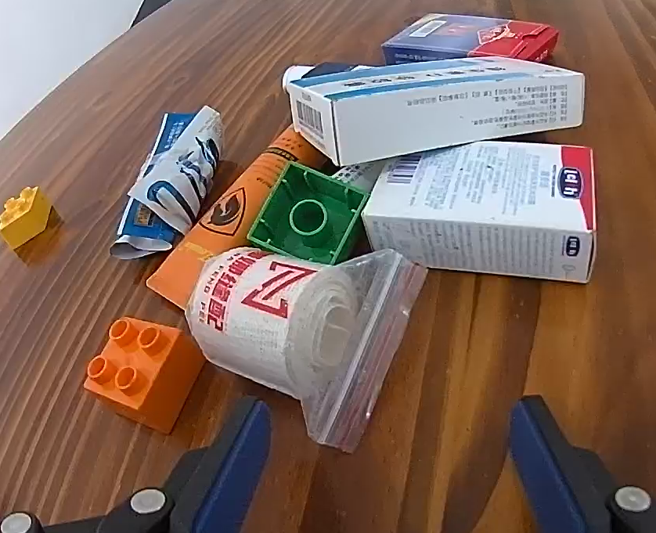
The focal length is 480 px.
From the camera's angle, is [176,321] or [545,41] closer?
[176,321]

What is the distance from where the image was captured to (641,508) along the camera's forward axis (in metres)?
0.062

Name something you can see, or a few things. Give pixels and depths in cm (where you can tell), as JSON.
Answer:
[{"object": "bagged bandage roll", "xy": [279, 322], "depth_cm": 12.4}, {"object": "green brick", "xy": [311, 214], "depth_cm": 16.6}, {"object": "orange tube", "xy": [226, 217], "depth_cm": 19.3}, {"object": "crumpled blue tube", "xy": [179, 173], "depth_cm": 21.6}, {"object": "blue-red box", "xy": [470, 36]}]

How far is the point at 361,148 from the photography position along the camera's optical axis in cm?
15.6

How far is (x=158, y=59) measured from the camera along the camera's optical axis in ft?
1.260

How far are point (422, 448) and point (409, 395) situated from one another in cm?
1.7

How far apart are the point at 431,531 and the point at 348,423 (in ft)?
0.127

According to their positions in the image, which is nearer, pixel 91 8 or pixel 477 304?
pixel 477 304

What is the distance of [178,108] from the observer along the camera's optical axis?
304 mm

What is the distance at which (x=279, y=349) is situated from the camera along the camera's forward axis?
124mm

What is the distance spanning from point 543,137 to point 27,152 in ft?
1.357

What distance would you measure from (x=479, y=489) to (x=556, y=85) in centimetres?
15.0

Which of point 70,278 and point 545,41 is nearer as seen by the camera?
point 545,41

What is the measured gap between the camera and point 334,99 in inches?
5.76

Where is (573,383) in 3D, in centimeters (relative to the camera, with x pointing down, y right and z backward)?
(3.5, 7.2, -12.6)

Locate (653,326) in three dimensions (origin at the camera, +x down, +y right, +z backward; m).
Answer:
(0.019, 0.102, -0.127)

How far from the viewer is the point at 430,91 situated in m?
0.151

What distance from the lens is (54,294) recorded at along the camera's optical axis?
228 millimetres
